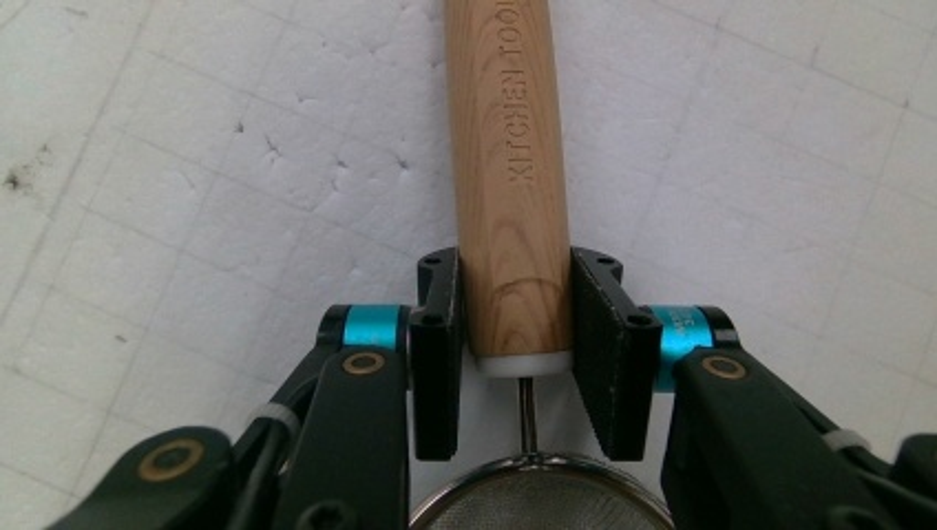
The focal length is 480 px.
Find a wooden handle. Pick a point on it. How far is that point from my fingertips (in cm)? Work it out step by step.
Where the fingertips would meet: at (509, 297), depth ~ 11.4 cm
Wooden handle: at (498, 40), depth ~ 8.5 cm
Ahead = object depth - fingertip depth = 8.5 - 11.4 = -2.9 cm
Right of the fingertips ~ -0.4 cm
Down from the fingertips ~ -4.7 cm
Straight-line distance = sqrt(ahead**2 + right**2 + down**2) = sqrt((-2.9)**2 + (-0.4)**2 + (-4.7)**2) = 5.5 cm
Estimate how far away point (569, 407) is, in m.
0.108
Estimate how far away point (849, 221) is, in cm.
11.2
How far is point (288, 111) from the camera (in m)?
0.111
